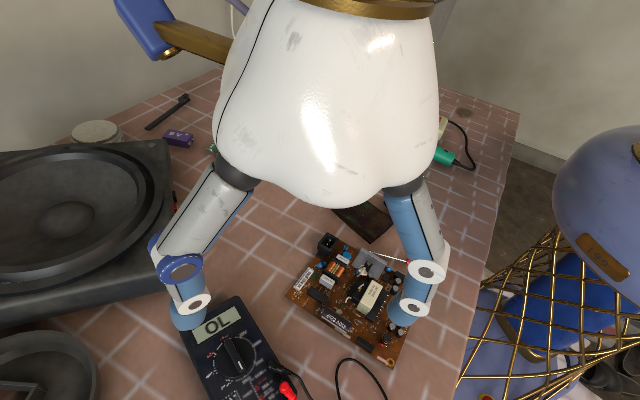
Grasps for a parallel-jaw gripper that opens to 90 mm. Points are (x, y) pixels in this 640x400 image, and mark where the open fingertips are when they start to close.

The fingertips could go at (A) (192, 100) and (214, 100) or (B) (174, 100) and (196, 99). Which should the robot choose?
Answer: B

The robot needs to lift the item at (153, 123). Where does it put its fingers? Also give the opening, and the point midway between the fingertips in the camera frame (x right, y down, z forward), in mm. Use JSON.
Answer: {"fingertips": [[168, 100], [193, 108]], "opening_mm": 58, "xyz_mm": [-288, -198, 636]}

